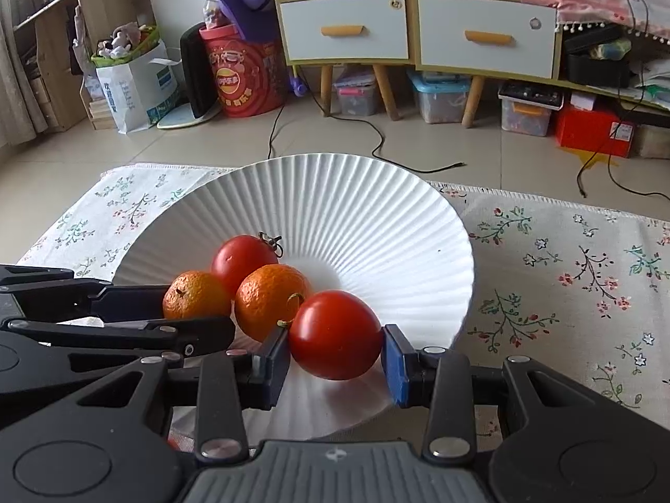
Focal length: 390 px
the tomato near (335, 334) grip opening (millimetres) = 32
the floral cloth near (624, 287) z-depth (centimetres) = 20
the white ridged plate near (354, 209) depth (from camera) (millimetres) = 253
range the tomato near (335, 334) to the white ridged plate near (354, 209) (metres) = 0.14
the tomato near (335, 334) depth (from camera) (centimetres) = 13
